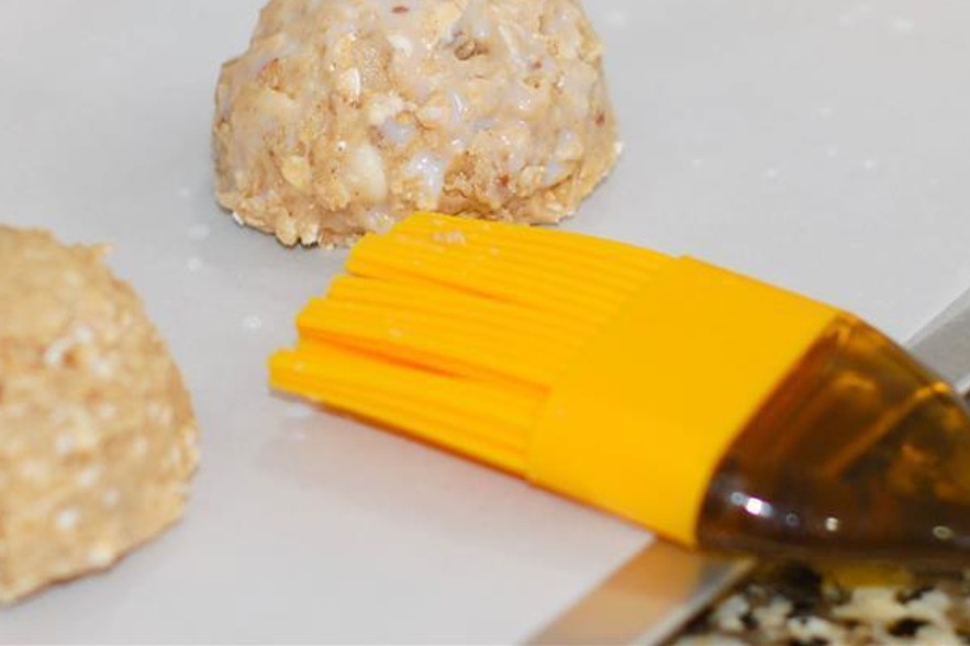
does pixel (873,136) sit further than 20 cm away from the lens
(yes/no)
Answer:
yes
depth from camera for the yellow brush head
Report lengths in cm. Just the number.
Answer:
40.0
So how far is pixel (873,136) from the yellow brush head at (554,358)? Report lengths in cm. Just the number.
Answer:
8.8
